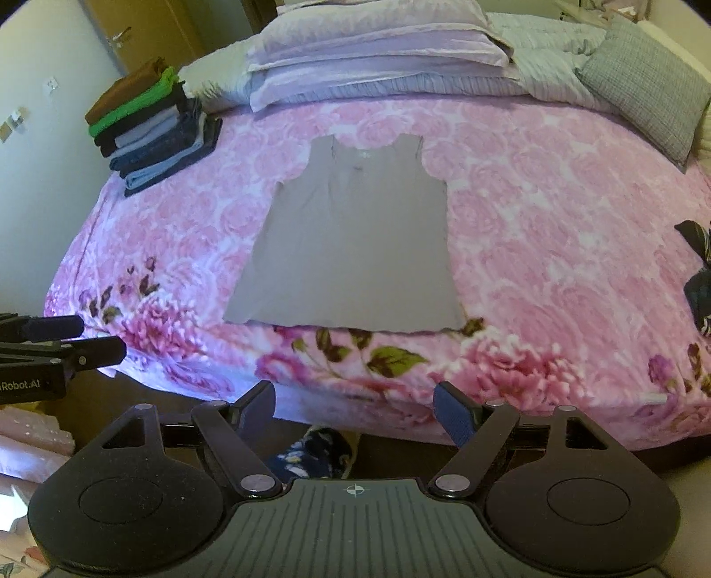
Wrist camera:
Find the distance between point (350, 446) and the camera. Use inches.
Point (350, 446) sits about 30.4 inches away.
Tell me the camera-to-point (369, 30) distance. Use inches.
About 24.0 inches.
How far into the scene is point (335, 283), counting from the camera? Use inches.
It's roughly 20.4 inches from the lens.
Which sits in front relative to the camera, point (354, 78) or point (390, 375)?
Point (390, 375) is closer to the camera.
